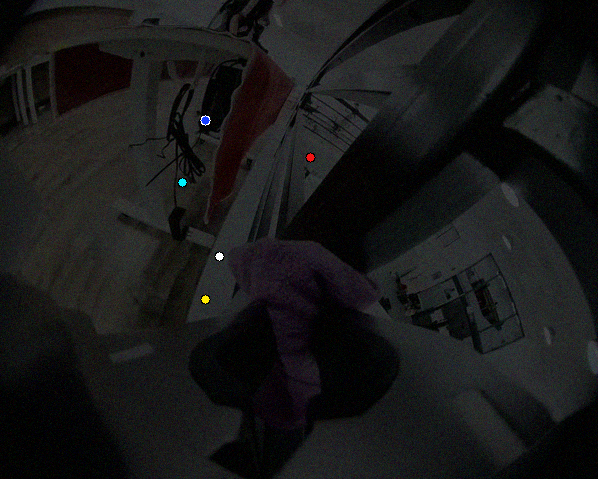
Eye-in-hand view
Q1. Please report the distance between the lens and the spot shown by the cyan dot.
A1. 74.5 centimetres

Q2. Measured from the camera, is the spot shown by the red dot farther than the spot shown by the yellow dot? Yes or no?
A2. yes

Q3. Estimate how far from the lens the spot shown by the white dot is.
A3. 57.1 centimetres

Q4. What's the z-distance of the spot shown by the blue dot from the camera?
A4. 97.3 centimetres

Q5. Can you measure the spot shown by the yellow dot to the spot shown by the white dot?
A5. 17.9 centimetres

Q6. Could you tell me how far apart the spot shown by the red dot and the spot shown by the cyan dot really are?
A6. 212.9 centimetres

